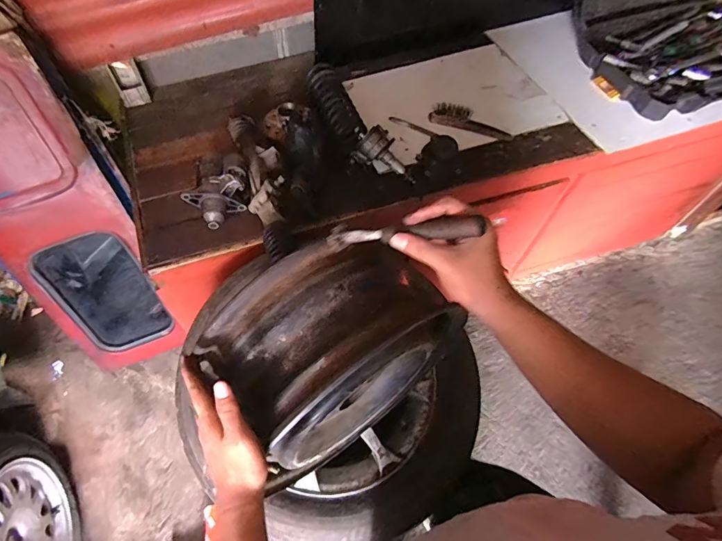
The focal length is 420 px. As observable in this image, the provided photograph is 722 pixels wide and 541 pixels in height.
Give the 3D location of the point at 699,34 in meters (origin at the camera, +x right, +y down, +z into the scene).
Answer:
(0.870, -0.617, 1.197)

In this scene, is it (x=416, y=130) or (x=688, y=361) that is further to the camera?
(x=688, y=361)

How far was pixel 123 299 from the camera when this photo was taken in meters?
1.236

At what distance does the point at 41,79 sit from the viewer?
799 mm

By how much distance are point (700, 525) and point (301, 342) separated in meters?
0.335

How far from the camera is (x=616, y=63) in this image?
1138 mm

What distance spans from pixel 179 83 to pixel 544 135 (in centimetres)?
98.3

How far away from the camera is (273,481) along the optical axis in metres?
0.607

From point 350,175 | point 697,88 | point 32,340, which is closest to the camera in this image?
point 350,175

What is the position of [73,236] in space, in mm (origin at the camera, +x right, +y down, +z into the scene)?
(-766, -92, 1022)

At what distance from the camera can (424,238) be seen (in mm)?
418

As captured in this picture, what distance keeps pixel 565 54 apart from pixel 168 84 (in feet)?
3.628

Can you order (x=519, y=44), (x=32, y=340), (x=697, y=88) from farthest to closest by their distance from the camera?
1. (x=32, y=340)
2. (x=519, y=44)
3. (x=697, y=88)

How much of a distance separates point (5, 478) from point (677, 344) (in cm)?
207.3

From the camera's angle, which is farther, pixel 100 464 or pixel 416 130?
pixel 100 464

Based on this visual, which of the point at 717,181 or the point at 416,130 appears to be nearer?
the point at 416,130

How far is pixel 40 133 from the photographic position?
85.5 cm

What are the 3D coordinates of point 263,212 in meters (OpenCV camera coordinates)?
(-0.212, -0.125, 0.872)

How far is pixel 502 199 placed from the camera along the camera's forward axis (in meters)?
1.120

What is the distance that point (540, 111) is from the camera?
110.3cm

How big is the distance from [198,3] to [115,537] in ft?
5.179

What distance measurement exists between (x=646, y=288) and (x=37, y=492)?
209.6cm

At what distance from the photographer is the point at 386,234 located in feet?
1.467
